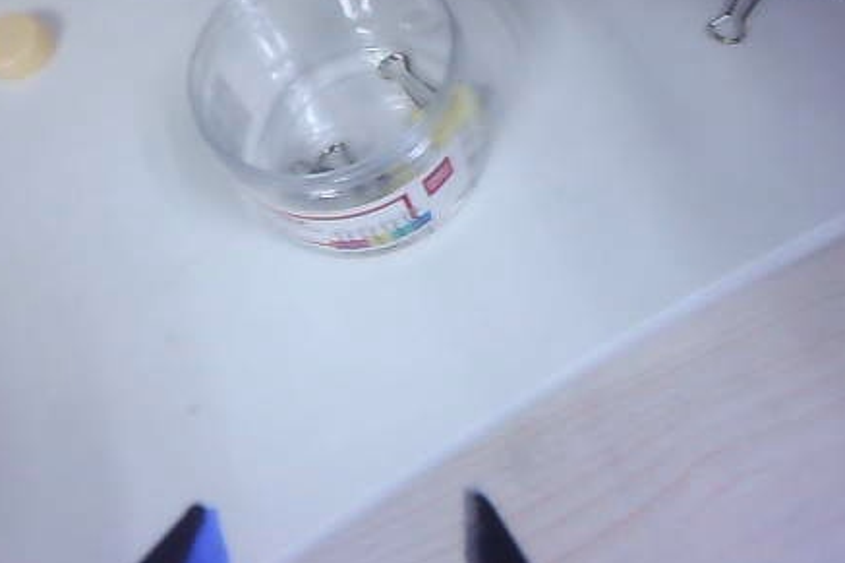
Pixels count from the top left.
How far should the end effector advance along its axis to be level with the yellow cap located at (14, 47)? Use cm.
Around 32.7 centimeters to go.
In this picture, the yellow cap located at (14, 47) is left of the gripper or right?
For the yellow cap located at (14, 47), it's left.
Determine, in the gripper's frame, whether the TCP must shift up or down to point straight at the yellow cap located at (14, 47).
Move down.
